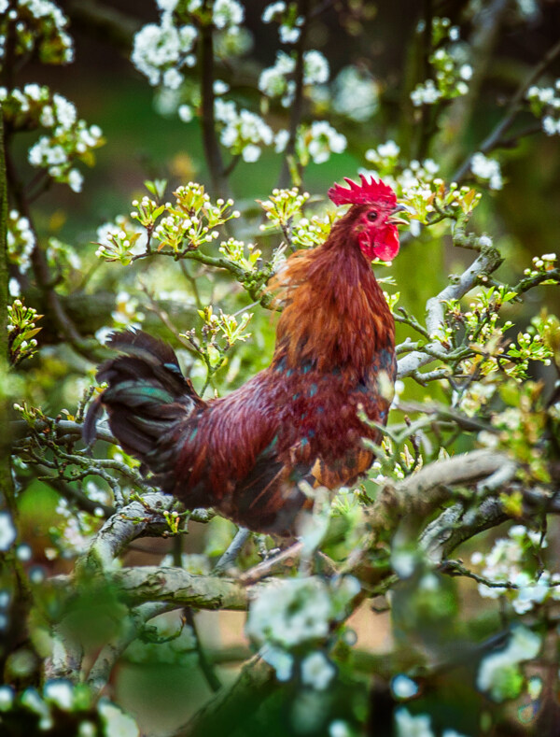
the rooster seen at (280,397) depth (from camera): 1137 millimetres.
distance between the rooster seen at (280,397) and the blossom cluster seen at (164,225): 224 millimetres.
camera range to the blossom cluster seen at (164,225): 1117 millimetres.
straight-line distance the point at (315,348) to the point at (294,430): 92 millimetres.
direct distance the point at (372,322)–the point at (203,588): 366 millimetres.
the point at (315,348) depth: 1134 millimetres.
